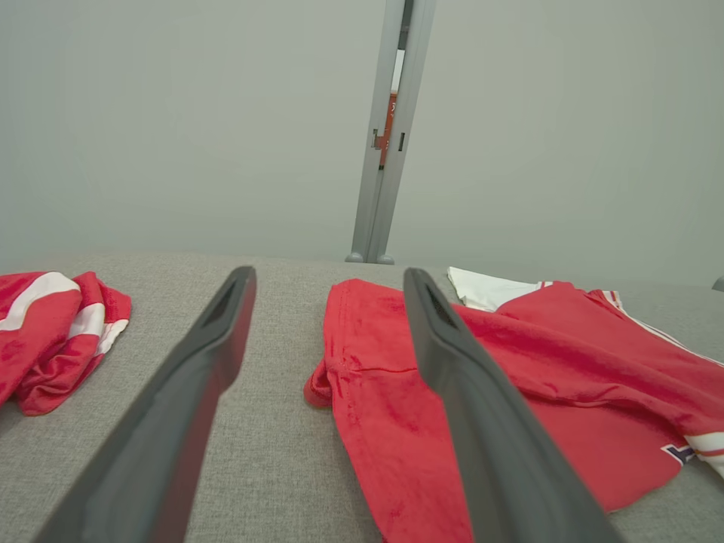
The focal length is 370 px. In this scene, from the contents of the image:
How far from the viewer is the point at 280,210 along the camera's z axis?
73.4cm

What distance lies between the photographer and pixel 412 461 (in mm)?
210

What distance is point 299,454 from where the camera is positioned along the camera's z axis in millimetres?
224

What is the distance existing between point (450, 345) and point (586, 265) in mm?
998

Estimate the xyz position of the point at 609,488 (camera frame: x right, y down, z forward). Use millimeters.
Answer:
(144, 126, 230)

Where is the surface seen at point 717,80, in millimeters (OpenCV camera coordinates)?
(713, -384, 774)

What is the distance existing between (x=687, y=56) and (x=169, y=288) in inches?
39.56

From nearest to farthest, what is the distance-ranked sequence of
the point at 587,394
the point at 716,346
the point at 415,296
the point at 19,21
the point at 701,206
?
the point at 415,296 < the point at 587,394 < the point at 716,346 < the point at 19,21 < the point at 701,206

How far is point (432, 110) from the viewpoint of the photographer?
695 millimetres

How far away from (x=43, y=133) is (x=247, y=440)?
71.5 cm

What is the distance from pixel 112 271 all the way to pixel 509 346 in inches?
15.73

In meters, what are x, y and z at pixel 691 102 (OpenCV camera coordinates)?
(0.664, -0.343, 0.785)

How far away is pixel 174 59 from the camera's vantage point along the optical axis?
57.2 centimetres

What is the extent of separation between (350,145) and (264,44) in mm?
230

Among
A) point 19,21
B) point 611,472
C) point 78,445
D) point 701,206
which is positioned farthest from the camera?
point 701,206

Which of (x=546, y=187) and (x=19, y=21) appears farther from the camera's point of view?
(x=546, y=187)

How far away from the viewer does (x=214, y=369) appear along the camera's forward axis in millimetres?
72

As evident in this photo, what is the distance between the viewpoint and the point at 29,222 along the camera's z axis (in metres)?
0.644

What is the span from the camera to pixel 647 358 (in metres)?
0.361

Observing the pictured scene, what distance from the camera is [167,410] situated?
0.060 meters

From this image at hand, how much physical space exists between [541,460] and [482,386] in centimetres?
1.5

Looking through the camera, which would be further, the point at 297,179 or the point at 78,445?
the point at 297,179

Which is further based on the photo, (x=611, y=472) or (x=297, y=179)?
(x=297, y=179)
